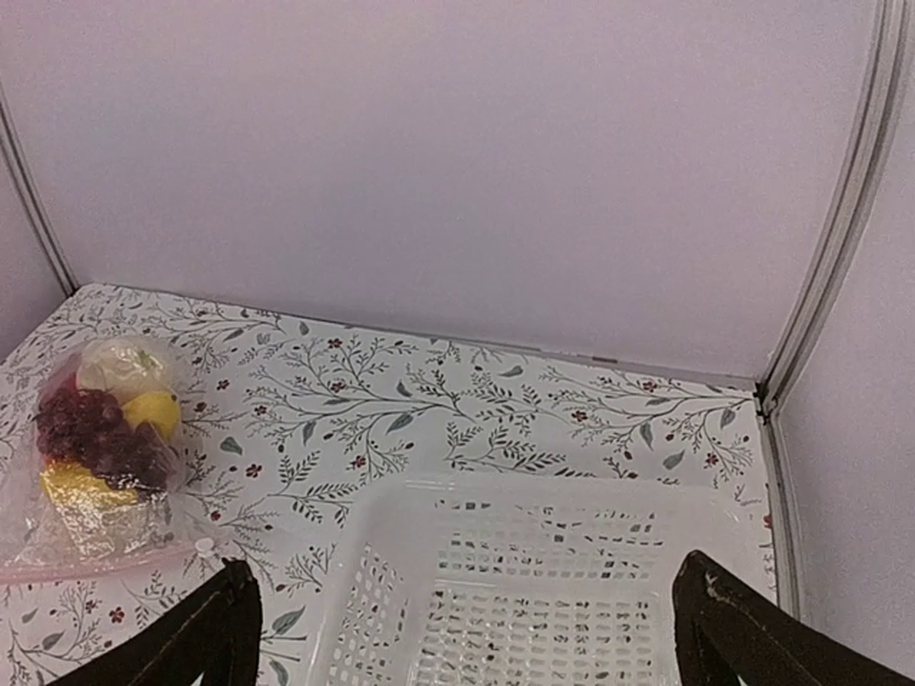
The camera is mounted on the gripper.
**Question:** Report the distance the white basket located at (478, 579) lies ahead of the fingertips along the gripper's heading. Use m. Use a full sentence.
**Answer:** Moving straight along its axis, the tool tip reaches the level of the white basket located at (478, 579) after 0.17 m.

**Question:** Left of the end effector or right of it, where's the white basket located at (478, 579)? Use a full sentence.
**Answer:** Relative to the end effector, the white basket located at (478, 579) falls on the right.

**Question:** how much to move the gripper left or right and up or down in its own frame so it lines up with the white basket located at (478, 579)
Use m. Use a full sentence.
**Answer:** To line the gripper up with the white basket located at (478, 579) in its own frame, it should move 0.01 m right and 0.23 m down.

